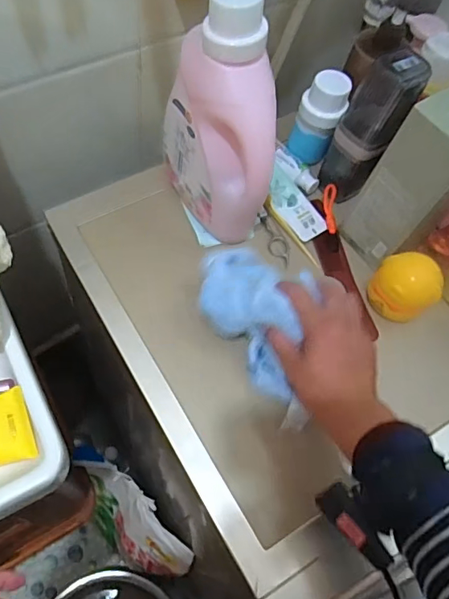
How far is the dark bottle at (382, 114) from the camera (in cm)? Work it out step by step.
Endpoints: (413, 49), (324, 186)
Physical size ≈ 19.5 cm
Size in the image = √((413 - 324)² + (186 - 49)²) = 163 px
Focal length ≈ 490 px
Distance = focal length · physical size / size in the image = 490 · 19.5 / 163 = 58.6 cm
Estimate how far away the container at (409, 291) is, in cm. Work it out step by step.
Endpoints: (366, 287), (443, 287)
Physical size ≈ 8.9 cm
Size in the image = 443 - 366 = 77 px
Distance = focal length · physical size / size in the image = 490 · 8.9 / 77 = 56.6 cm
